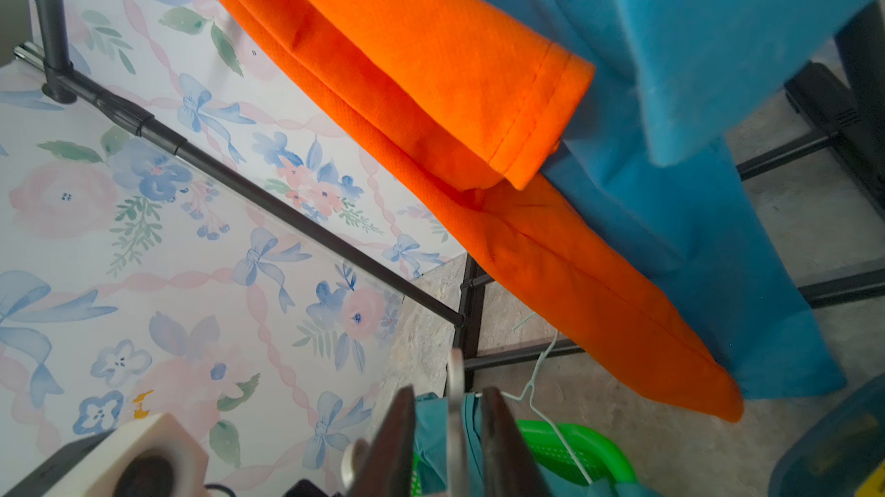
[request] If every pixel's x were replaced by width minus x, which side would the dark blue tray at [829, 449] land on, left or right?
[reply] left
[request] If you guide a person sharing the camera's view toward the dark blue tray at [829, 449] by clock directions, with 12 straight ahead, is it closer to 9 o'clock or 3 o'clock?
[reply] 3 o'clock
